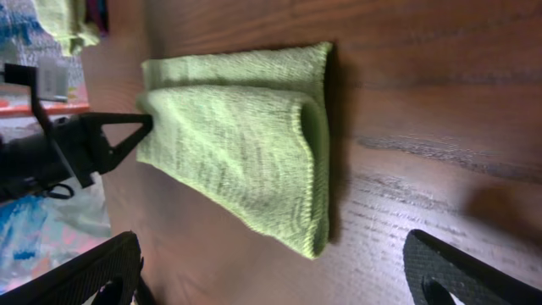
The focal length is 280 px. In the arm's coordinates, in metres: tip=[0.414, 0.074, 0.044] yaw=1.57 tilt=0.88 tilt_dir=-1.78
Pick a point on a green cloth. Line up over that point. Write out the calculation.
Green cloth: at (238, 139)
Going straight down, the gripper lands at: (364, 203)
Error right in the image ≈ -0.090 m
Error up in the image ≈ 0.017 m
Image right, in the arm's axes = (cos(yaw), sin(yaw)) = (cos(1.57), sin(1.57)) = (0.001, 1.000)
Image up, in the arm's axes = (-sin(yaw), cos(yaw)) = (-1.000, 0.001)
Move = error right * image right + error up * image up = -0.090 * (0.001, 1.000) + 0.017 * (-1.000, 0.001) = (-0.017, -0.090) m
Target = tip + move = (0.414, 0.074) + (-0.017, -0.090) = (0.397, -0.016) m
Distance to move = sqrt((-0.017)^2 + (-0.090)^2) = 0.092 m
Lined up before the move (within 0.02 m)? 0.092 >= 0.02, so no
